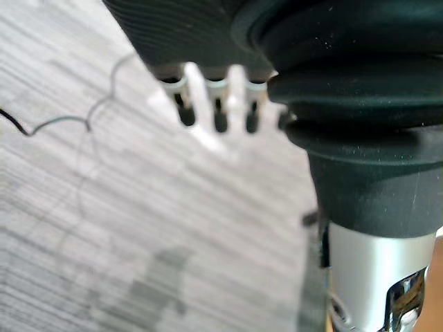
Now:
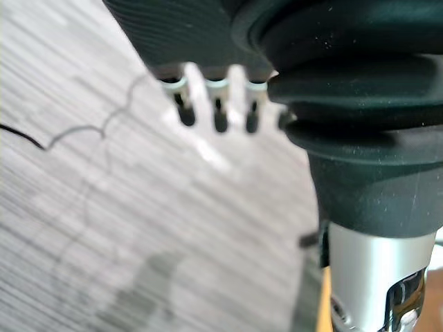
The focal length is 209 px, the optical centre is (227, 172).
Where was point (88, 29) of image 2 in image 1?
[62, 10]
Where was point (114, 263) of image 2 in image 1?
[112, 254]
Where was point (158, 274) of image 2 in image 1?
[160, 262]
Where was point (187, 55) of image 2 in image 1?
on the gripper
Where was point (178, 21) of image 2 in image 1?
on the gripper
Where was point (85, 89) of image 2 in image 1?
[64, 73]
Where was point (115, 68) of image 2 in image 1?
[94, 50]
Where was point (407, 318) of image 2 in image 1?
on the gripper
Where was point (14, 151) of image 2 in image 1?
out of view
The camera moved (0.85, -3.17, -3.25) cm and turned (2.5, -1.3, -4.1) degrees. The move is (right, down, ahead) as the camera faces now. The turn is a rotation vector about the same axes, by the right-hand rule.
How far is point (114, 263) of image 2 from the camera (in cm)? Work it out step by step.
In image 1: (112, 254)
Lens distortion: small
Corrected for the turn = (112, 254) rotated by (-2.5, 1.3, 4.1) degrees = (110, 255)
Disparity in y = 255 - 263 = -8 px, too small to triangulate
Depth ~ 50.5 cm
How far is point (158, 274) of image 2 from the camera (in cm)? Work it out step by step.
In image 1: (160, 262)
Lens distortion: small
Corrected for the turn = (160, 262) rotated by (-2.5, 1.3, 4.1) degrees = (157, 267)
Disparity in y = 267 - 274 = -7 px, too small to triangulate
Depth ~ 53.7 cm
